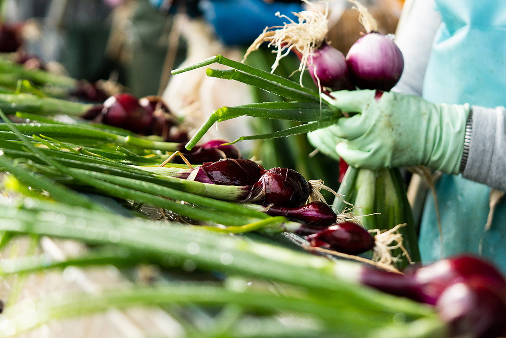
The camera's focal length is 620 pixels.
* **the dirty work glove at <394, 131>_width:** 9 centimetres
